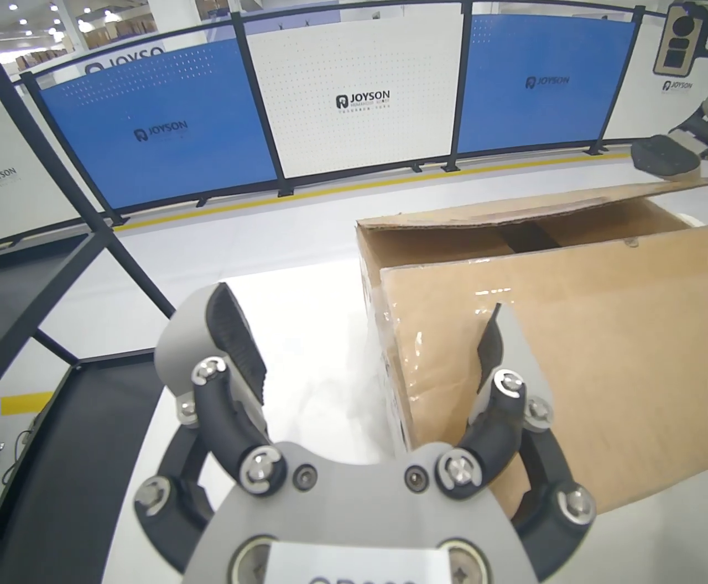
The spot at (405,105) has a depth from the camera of 6.9 ft.
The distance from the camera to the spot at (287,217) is 7.0 ft.
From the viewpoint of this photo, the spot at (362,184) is 8.0 ft away.
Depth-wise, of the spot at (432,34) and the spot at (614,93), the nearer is the spot at (432,34).
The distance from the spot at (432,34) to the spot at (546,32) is 3.0 ft.
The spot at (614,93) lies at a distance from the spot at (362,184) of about 8.3 ft.
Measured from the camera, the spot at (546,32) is 6.0 ft away.
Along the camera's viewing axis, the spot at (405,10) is 5.6 ft out.
